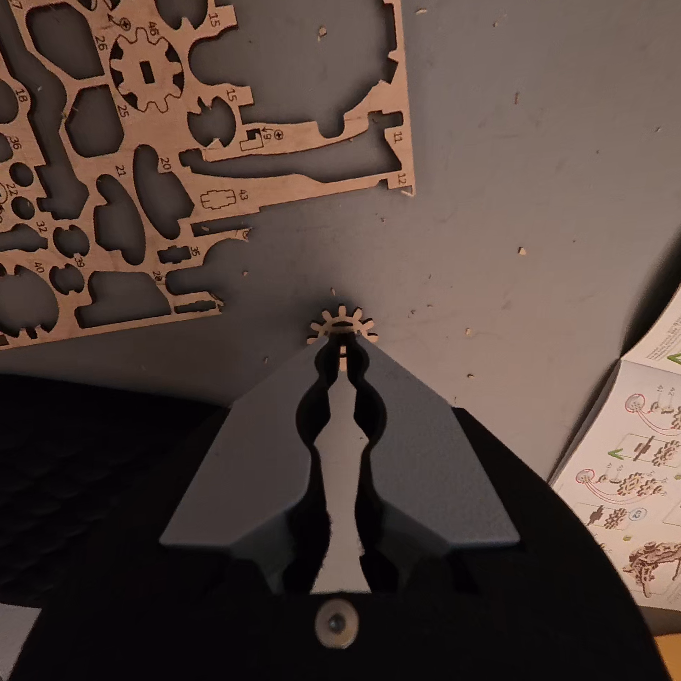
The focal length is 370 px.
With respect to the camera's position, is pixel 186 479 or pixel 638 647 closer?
pixel 638 647

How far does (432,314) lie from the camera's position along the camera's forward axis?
165 millimetres

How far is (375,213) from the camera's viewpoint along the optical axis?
15.1 cm

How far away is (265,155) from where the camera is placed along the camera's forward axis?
142 millimetres

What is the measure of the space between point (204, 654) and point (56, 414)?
146 millimetres

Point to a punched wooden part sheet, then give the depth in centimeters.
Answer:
[141,115], 13.4 centimeters

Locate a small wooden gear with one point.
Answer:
(342, 330)

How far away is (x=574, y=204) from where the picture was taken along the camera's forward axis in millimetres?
153

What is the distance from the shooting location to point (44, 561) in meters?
0.172

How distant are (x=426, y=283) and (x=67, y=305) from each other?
14.6 centimetres

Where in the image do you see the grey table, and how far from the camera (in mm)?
(523,163), 147 mm

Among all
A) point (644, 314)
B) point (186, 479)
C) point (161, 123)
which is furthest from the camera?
point (644, 314)

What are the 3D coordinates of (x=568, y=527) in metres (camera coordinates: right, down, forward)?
(0.041, 0.034, 0.064)

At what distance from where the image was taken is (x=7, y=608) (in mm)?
204

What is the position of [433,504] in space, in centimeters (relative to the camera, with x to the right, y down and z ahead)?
(1.8, 3.1, 6.8)

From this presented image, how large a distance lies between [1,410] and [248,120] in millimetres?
150

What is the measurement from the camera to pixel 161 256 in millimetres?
149

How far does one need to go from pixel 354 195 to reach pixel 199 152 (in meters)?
0.059

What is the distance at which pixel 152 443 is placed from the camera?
6.14 inches
